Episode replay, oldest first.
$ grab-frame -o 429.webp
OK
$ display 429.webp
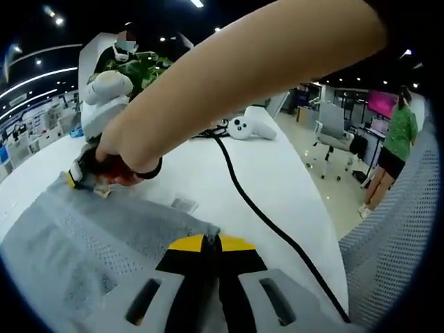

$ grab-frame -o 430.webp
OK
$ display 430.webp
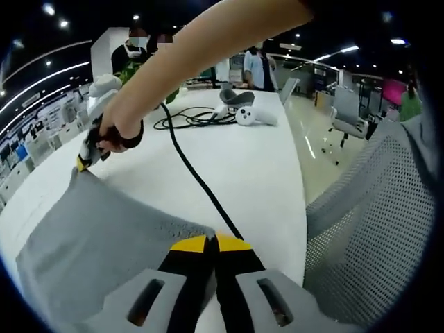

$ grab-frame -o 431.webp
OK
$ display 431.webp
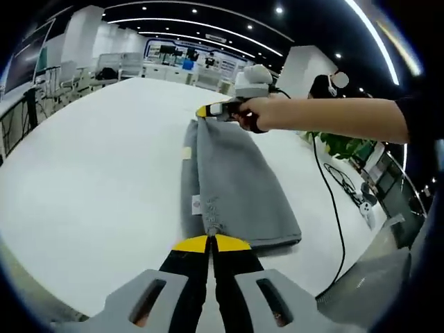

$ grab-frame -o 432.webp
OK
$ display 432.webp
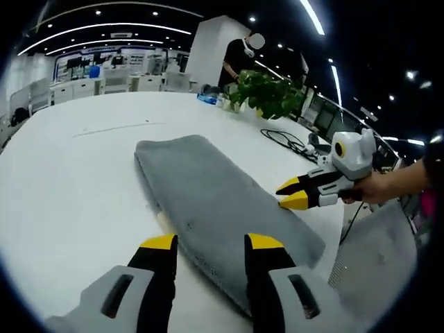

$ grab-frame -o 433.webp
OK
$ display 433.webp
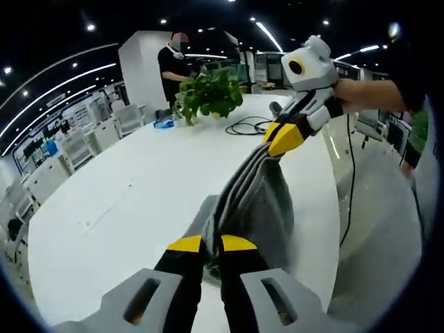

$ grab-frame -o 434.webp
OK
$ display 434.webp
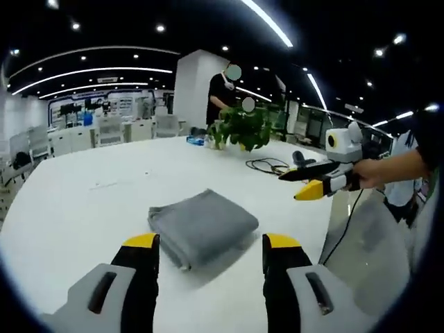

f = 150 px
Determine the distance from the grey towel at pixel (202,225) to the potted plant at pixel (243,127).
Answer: 60.4 cm.
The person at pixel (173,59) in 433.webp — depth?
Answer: 121.2 cm.
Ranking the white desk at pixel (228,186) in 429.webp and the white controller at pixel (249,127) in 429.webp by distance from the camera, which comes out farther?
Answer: The white controller.
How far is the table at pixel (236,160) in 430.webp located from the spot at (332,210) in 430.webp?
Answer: 19.8 cm.
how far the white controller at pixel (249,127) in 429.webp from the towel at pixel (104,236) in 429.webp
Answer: 37.3 cm.
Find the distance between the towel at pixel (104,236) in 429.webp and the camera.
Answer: 10.7 cm.
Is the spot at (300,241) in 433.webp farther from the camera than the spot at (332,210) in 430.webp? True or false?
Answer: True.
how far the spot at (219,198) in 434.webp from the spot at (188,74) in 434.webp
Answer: 376.9 cm.
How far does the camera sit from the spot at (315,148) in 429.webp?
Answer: 265.2 cm.
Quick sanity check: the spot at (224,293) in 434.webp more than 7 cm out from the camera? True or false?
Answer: True.
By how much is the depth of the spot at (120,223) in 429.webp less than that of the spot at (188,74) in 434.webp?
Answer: 299.4 cm.
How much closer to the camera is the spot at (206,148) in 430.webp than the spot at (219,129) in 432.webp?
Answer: 17.2 cm.
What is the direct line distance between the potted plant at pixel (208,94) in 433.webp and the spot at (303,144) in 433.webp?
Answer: 46.9 cm.
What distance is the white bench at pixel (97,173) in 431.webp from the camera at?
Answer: 17.5 cm.
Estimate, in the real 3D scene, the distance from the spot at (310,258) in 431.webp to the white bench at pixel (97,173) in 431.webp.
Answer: 37.8 cm.
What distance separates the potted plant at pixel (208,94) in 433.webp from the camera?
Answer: 61.5 cm.
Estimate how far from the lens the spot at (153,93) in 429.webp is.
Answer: 8.8 cm.
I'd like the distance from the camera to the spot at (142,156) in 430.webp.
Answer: 31.8 cm.
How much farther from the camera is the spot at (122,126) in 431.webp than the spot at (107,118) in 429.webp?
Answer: 17.2 cm.
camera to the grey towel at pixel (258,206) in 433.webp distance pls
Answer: 15.0 cm.
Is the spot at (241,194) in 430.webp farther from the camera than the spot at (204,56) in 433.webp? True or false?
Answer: False.
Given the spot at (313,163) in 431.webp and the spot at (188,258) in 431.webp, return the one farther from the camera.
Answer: The spot at (313,163) in 431.webp.
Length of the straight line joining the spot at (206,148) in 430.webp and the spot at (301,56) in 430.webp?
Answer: 675.6 cm.
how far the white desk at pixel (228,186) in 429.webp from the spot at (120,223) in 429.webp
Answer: 14.5 cm.
